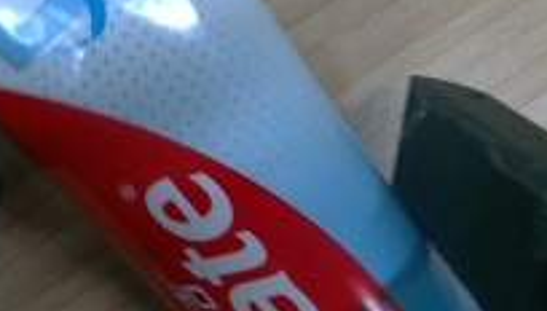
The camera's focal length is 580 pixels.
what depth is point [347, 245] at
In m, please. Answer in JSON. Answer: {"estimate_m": 0.084}
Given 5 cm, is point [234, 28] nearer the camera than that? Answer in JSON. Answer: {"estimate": false}
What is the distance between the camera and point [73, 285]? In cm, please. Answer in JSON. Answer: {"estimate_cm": 10.7}
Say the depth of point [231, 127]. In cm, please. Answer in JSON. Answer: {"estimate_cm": 7.8}
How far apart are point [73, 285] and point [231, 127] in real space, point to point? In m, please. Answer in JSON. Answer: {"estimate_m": 0.052}
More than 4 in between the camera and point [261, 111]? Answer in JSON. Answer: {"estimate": false}
